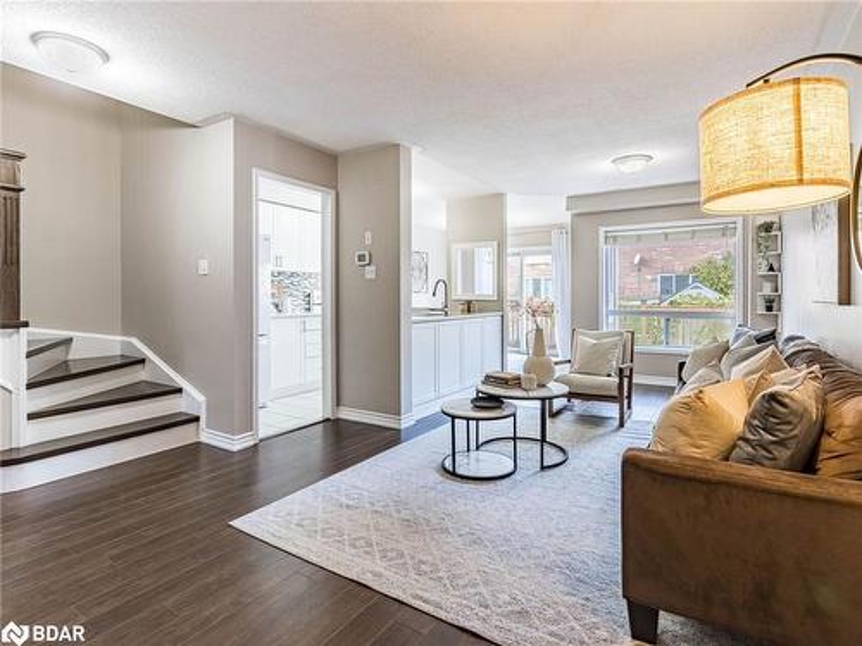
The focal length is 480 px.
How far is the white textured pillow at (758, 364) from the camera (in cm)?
226.2
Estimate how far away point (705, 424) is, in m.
1.580
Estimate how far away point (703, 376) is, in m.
2.467
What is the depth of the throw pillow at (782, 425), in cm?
140.5
